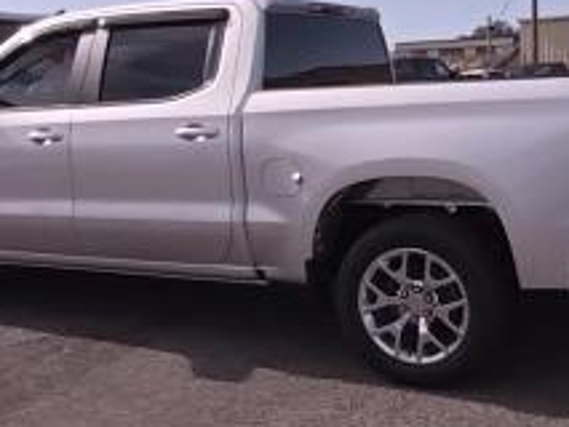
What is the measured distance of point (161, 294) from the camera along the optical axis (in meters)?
7.08

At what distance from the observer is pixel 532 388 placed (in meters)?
4.82

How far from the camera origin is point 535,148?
4.34 meters

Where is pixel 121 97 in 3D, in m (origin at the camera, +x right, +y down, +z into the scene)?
(-0.92, -0.66, 5.77)

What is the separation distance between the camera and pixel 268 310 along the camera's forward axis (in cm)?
651

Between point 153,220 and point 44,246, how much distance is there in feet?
3.13

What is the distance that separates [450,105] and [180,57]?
1736 millimetres

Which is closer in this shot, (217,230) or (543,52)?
(217,230)

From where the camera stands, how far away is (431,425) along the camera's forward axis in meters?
4.38

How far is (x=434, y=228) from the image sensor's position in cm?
471

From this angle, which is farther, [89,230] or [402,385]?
[89,230]

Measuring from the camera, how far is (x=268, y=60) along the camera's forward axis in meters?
5.38

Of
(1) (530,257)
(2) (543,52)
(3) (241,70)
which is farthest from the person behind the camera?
(2) (543,52)

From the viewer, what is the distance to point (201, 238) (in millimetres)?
5414

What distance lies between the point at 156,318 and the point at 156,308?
28cm

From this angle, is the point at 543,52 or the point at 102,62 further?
the point at 543,52

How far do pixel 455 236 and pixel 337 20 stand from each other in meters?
1.97

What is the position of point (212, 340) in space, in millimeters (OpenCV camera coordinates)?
(-408, 725, 5863)

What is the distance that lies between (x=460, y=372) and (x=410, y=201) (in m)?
0.84

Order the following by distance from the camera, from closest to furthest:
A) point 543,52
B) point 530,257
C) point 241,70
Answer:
point 530,257
point 241,70
point 543,52

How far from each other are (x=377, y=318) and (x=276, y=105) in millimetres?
1175

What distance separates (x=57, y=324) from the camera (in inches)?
252

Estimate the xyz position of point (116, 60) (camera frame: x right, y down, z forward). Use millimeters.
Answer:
(-956, -879, 5824)
